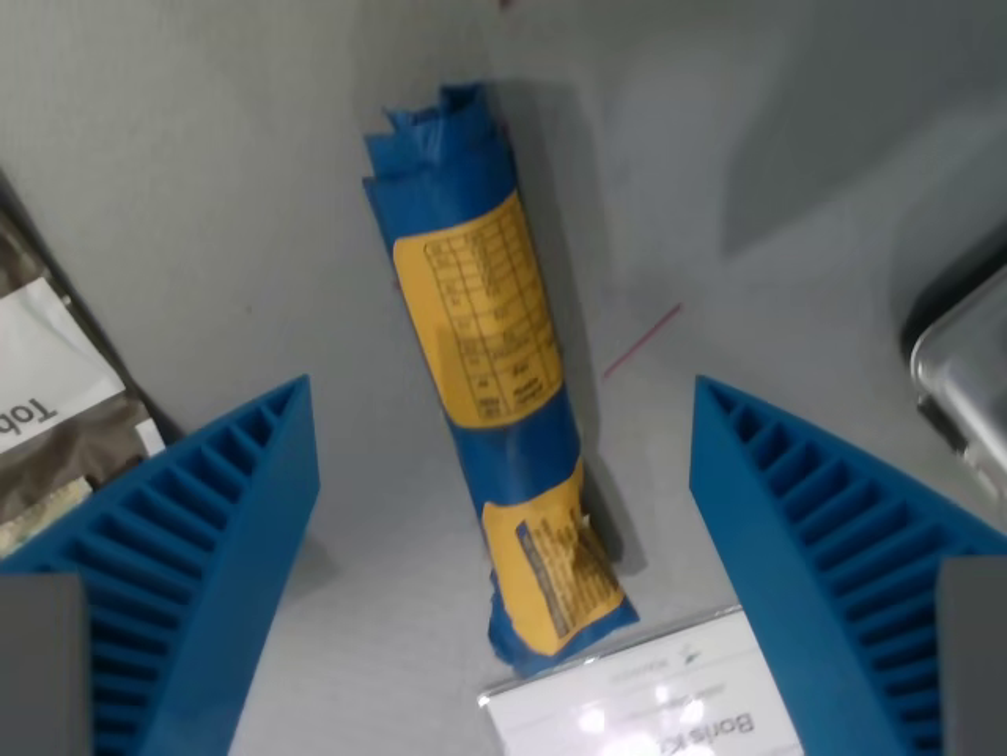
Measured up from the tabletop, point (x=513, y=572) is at 3.0 cm.
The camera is 24.0 cm above the tabletop.
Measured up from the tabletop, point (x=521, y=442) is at 3.2 cm.
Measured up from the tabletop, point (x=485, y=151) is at 2.9 cm.
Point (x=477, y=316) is 3.3 cm above the tabletop.
